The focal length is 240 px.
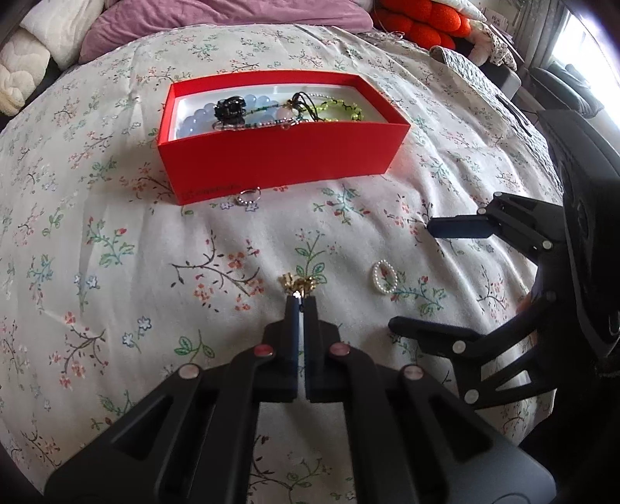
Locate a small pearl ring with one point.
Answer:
(384, 276)

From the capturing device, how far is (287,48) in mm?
291

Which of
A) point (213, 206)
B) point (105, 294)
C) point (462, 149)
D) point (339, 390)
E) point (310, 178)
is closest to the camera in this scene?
point (339, 390)

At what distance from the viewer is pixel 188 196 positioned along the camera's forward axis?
15.1 cm

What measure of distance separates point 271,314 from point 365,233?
0.277 feet

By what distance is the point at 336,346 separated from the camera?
8.0 cm

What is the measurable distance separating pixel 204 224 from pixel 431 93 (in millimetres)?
466

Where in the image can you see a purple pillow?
(232, 19)

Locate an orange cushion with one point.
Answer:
(422, 19)

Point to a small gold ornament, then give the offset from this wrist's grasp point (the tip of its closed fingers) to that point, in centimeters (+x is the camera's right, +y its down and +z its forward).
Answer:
[297, 283], offset (-0.1, -1.1, 1.0)

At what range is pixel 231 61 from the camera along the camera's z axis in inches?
10.05

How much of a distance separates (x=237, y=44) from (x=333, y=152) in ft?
0.966

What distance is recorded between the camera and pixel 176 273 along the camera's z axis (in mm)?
128

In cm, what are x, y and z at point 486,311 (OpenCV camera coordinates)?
(14.6, 5.3, 13.8)

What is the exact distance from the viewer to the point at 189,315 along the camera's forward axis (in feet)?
0.392

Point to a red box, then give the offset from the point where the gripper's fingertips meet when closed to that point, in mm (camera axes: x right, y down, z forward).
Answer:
[285,156], offset (-10, -93, 20)

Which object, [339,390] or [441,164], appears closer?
[339,390]

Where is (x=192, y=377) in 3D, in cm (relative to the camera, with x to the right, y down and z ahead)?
(-3.5, 4.3, 6.3)

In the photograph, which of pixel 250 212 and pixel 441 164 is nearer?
pixel 250 212

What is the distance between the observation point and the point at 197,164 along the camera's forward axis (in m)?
0.132

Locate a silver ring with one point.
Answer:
[248,196]

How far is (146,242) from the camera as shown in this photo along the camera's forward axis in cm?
13.3

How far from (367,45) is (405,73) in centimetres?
9.4
